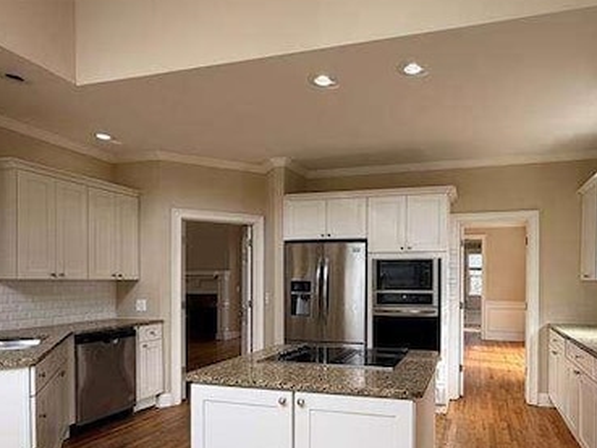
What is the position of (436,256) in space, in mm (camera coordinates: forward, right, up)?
(4057, 1329, -316)

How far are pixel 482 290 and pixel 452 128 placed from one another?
6524 millimetres

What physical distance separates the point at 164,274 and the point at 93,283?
697 millimetres

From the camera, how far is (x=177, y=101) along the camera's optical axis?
3510mm

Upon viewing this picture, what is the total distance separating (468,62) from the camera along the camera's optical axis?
2573 millimetres

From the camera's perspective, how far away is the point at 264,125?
12.7 ft

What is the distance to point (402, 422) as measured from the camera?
166 centimetres

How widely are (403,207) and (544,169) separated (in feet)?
5.11

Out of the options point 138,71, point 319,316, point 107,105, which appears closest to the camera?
point 138,71

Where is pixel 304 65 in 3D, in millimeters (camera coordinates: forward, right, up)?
(2787, 71, 908)

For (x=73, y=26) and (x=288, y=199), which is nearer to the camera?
(x=73, y=26)

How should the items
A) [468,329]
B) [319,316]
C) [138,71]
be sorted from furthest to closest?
[468,329], [319,316], [138,71]

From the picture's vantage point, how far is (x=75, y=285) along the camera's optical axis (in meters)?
4.62

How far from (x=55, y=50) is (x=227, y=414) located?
2.52 meters

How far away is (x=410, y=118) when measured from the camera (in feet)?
11.6

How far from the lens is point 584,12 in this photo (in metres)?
2.02

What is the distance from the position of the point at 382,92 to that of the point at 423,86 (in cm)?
28

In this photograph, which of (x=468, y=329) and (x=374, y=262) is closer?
(x=374, y=262)

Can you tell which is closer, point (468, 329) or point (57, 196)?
point (57, 196)

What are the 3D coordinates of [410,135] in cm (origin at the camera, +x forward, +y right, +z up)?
(392, 101, 76)

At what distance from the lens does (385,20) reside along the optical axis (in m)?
2.41

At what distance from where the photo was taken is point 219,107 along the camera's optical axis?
357cm

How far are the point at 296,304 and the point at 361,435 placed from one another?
110 inches
